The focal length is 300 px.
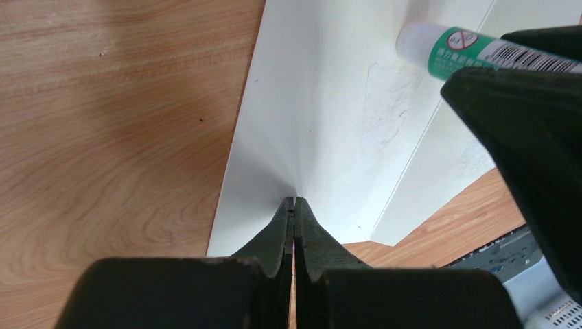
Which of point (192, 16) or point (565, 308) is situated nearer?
point (192, 16)

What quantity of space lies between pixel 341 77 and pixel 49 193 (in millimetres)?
118

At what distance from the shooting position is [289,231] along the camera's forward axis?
0.327ft

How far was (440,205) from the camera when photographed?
0.692 feet

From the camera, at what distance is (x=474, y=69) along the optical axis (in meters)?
0.10

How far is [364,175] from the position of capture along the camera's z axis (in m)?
0.17

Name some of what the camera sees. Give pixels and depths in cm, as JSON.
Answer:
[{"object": "envelope", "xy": [322, 110], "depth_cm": 13.1}]

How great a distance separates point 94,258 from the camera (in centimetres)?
12.2

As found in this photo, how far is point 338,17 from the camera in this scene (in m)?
0.11

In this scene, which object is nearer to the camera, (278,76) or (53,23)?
(53,23)

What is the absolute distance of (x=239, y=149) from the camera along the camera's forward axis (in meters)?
0.12

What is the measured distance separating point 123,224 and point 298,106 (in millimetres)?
86

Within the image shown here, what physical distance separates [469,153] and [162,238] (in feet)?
0.61

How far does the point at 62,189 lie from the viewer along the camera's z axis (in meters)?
0.10

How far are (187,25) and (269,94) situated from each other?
0.124 ft

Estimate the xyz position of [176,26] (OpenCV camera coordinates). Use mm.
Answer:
(-37, -44, 92)

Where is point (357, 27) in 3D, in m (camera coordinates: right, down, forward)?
(0.024, -0.056, 0.117)

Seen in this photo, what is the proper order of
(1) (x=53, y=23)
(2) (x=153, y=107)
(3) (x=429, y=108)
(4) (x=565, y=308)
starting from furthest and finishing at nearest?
(4) (x=565, y=308) > (3) (x=429, y=108) > (2) (x=153, y=107) > (1) (x=53, y=23)
